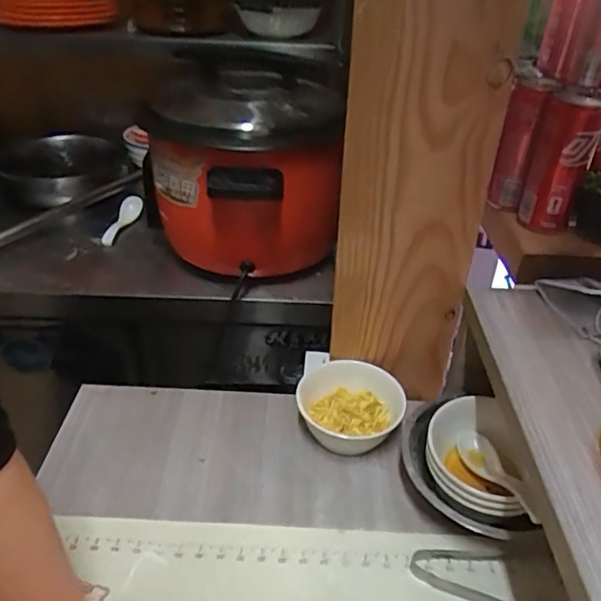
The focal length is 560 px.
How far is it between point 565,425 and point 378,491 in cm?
22.2

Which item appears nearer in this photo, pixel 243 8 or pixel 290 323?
pixel 290 323

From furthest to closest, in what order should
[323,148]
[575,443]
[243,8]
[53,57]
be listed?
[53,57] → [243,8] → [323,148] → [575,443]

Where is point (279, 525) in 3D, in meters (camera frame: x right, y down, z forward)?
(-0.021, 0.226, 0.560)

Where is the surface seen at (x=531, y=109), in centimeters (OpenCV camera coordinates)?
(24.7, -20.4, 59.5)

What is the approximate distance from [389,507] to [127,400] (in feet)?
1.124

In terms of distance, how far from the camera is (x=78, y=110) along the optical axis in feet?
4.241

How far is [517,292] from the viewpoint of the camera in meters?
0.624

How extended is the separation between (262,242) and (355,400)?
27.4 centimetres

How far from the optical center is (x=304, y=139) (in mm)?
682

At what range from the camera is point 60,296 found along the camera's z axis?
0.858m

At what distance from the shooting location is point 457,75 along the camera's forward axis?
1.816 ft

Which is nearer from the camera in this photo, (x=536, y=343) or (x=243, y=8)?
(x=536, y=343)

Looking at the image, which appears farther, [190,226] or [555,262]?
[190,226]

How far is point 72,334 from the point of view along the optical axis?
88.0 cm

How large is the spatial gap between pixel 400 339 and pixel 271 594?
1.071ft

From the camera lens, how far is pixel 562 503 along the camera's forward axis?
15.31 inches

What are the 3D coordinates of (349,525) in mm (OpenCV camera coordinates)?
(49, 228, 565)

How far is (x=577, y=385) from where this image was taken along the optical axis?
490 mm

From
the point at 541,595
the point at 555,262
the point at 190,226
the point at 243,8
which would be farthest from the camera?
the point at 243,8

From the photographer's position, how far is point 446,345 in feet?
2.208

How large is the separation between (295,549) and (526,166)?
0.487 meters

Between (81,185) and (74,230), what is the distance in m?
0.101
